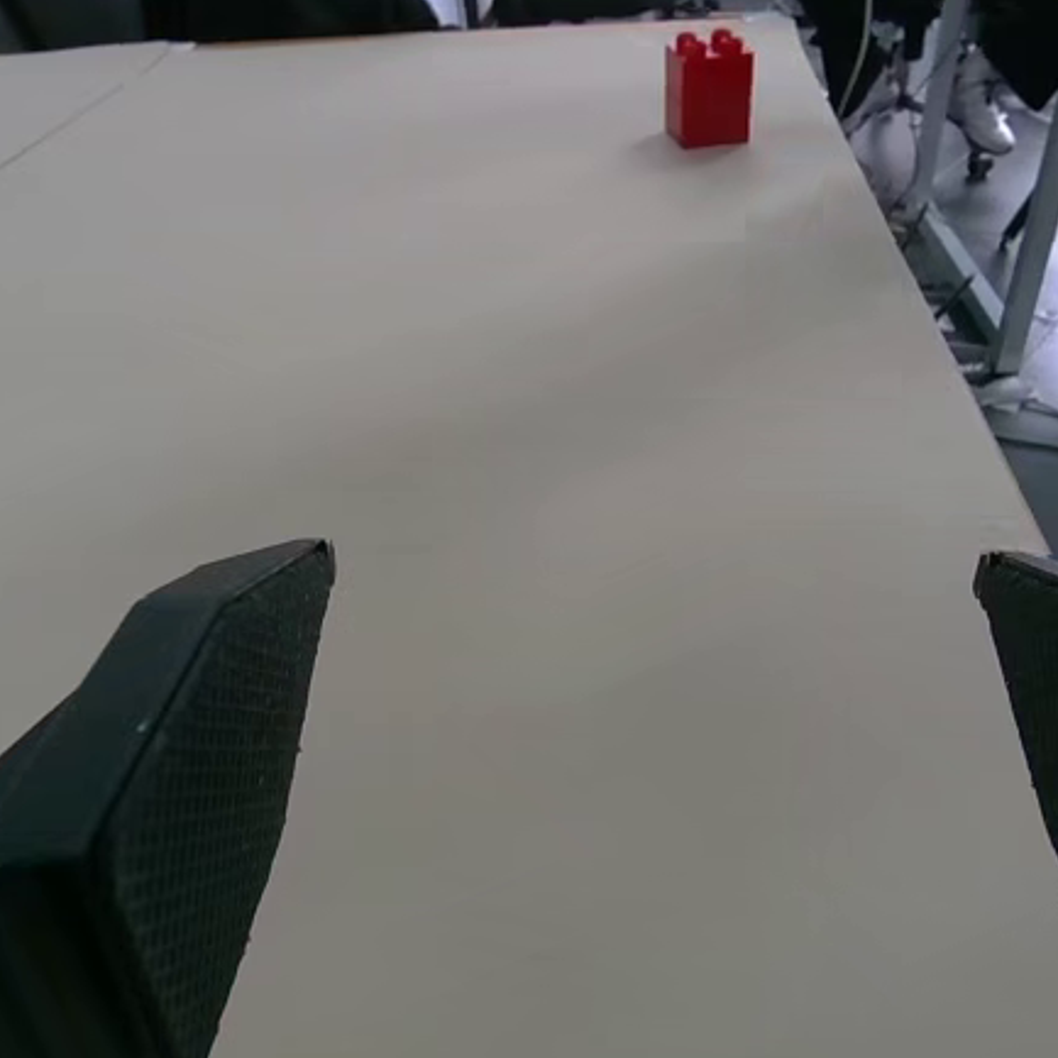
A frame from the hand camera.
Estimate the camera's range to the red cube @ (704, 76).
About 427 mm.

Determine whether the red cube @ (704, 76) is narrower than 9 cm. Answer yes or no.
Yes.

